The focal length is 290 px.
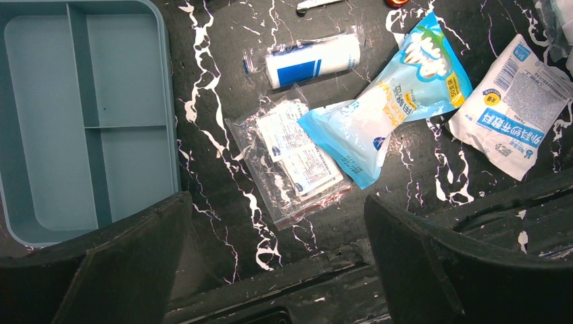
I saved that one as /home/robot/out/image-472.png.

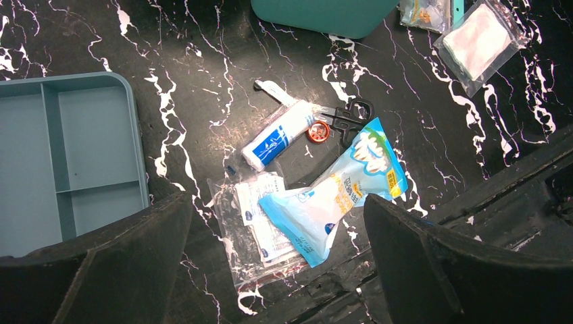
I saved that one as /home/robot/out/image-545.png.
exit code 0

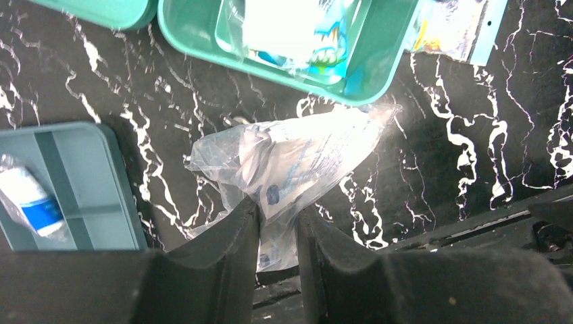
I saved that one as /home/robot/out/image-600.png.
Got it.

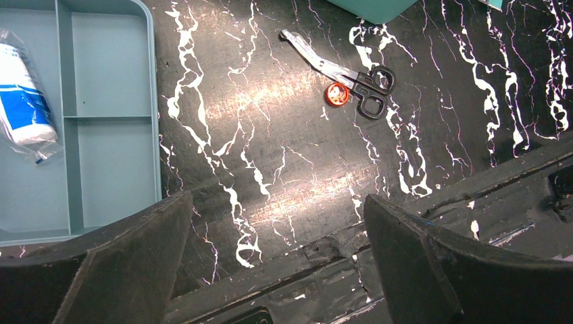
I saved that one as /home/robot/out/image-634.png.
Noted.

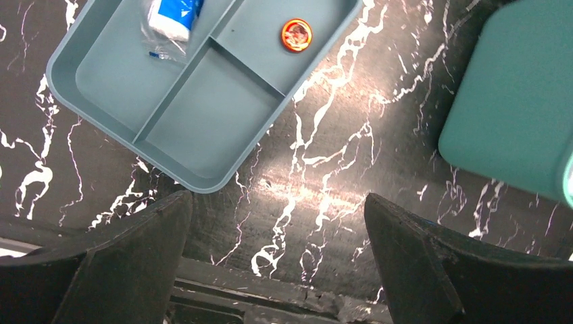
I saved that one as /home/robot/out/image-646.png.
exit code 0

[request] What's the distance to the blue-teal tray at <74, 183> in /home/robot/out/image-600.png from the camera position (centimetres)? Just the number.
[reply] 35.1
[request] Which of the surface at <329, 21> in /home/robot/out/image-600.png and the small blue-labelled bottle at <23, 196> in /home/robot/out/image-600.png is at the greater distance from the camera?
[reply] small blue-labelled bottle at <23, 196> in /home/robot/out/image-600.png
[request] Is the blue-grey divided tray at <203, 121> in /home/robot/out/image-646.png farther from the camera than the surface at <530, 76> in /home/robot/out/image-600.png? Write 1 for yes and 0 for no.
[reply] 0
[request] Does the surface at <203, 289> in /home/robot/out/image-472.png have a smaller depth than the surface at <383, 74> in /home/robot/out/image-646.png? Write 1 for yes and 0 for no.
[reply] 0
